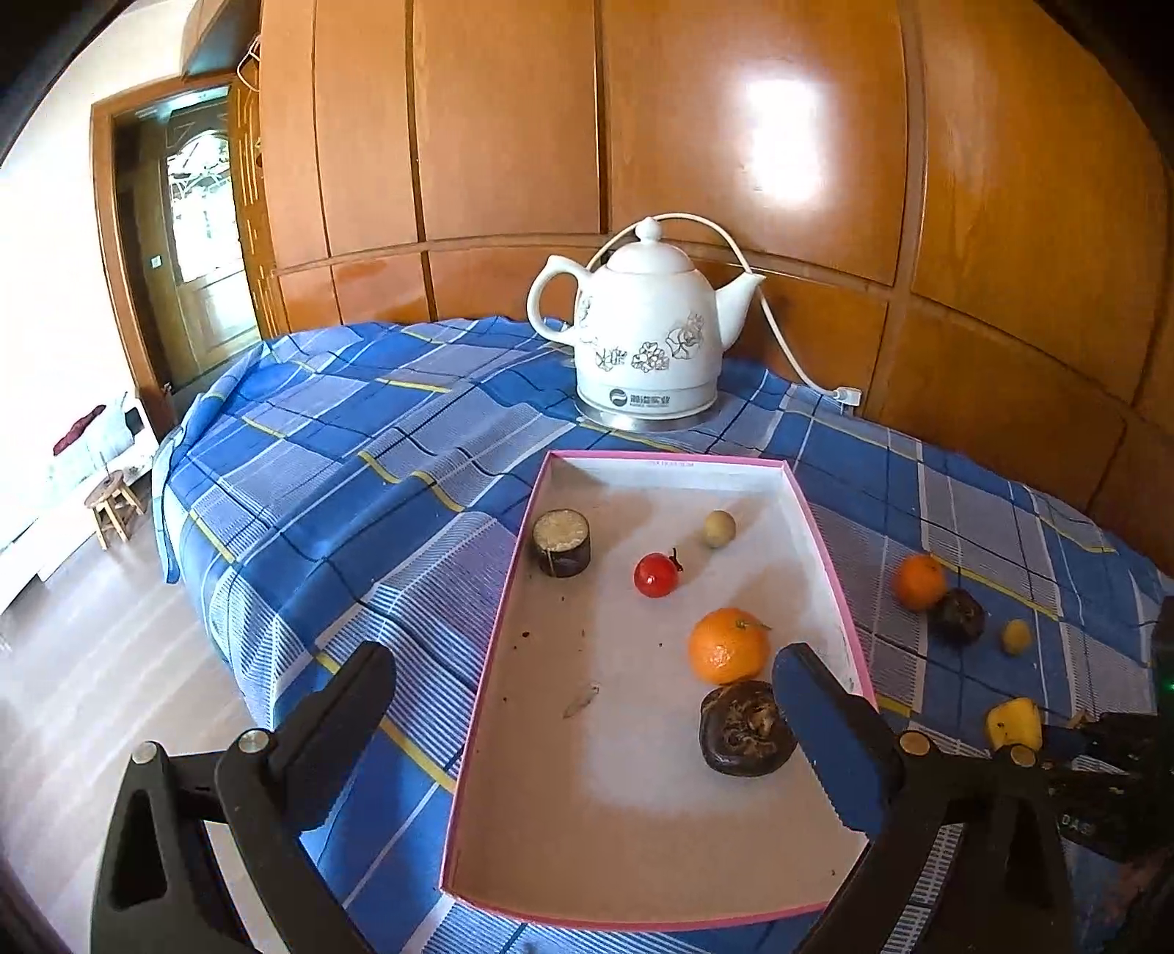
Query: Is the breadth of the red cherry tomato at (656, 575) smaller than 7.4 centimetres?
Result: Yes.
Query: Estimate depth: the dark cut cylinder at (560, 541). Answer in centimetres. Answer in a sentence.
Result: Relative to the camera, the dark cut cylinder at (560, 541) sits at a depth of 27.3 centimetres.
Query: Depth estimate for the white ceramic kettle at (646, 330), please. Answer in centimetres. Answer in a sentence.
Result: From the lens, the white ceramic kettle at (646, 330) is about 37.1 centimetres away.
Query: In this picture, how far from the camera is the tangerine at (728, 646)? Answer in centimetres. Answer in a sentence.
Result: Looking through the camera, the tangerine at (728, 646) is about 20.3 centimetres away.
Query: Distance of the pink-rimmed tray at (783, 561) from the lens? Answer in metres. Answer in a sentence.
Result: Measured from the camera, the pink-rimmed tray at (783, 561) is 0.287 metres away.
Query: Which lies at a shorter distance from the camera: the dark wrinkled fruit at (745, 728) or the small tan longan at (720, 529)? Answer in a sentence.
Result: Comparing the dark wrinkled fruit at (745, 728) and the small tan longan at (720, 529), the smaller distance from the camera belongs to the dark wrinkled fruit.
